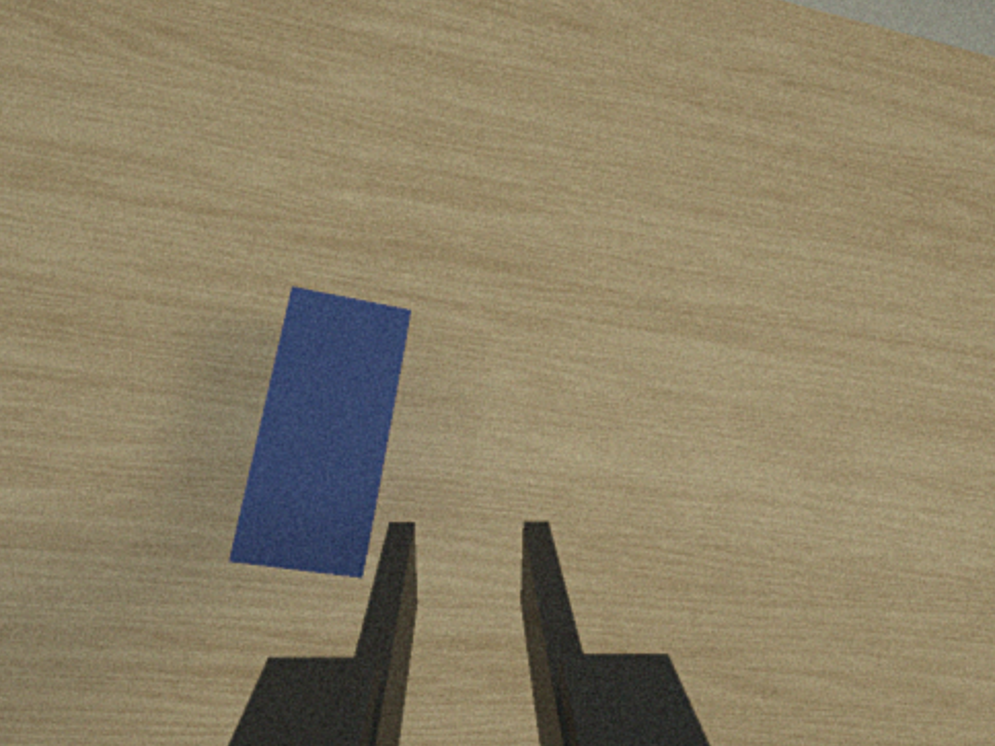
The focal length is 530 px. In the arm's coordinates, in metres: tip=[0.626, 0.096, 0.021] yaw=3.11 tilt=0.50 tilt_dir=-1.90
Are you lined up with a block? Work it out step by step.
Block: pixel (323, 436)
Spot straight below the gripper: (436, 527)
Gap right in the picture ≈ -0.038 m
Gap up in the picture ≈ 0.032 m
Picture right, in the arm's axes = (cos(yaw), sin(yaw)) = (cos(3.11), sin(3.11)) = (-1.000, 0.032)
Picture up, in the arm's axes = (-sin(yaw), cos(yaw)) = (-0.032, -1.000)
Move = gap right × picture right + gap up × picture up = -0.038 × (-1.000, 0.032) + 0.032 × (-0.032, -1.000) = (0.037, -0.033) m
Target = tip + move = (0.626, 0.096) + (0.037, -0.033) = (0.663, 0.063) m
Distance to move = √(0.037² + (-0.033)²) = 0.050 m
Lined up (within 0.02 m)? 0.050 ≥ 0.02, so no
